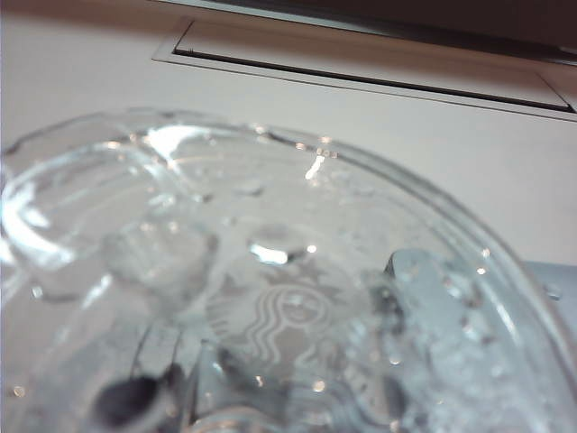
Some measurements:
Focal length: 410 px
### Out of the surface at 112,281 and the surface at 435,97, which is closer in? Answer in a sentence.
Of the surface at 112,281 and the surface at 435,97, the one in front from the camera's view is the surface at 112,281.

### depth from camera for the surface at 108,135
Answer in centimetres. Answer in a sentence.
The depth of the surface at 108,135 is 25.7 cm.

### 15 cm — is the surface at 247,223 closer than that to the camera? (yes/no)
no

### Do you think the surface at 94,119 or the surface at 535,89 is closer to the camera? Answer in a sentence.
Between the surface at 94,119 and the surface at 535,89, the one more in the foreground is the surface at 94,119.

### Distance of the surface at 512,177 from the lens (centimetres)? Answer in a sentence.
The distance between the lens and the surface at 512,177 is 28.5 cm.

### Tell me the distance between the surface at 112,281 and the surface at 247,223. Answer in centimetres. Answer in a sentence.
The direct distance between the surface at 112,281 and the surface at 247,223 works out to 7.4 cm.

### What is the Euclidean distance between the surface at 535,89 and the surface at 435,97 (centimetres)? Answer in a sentence.
The distance separating the surface at 535,89 and the surface at 435,97 is roughly 12.9 cm.

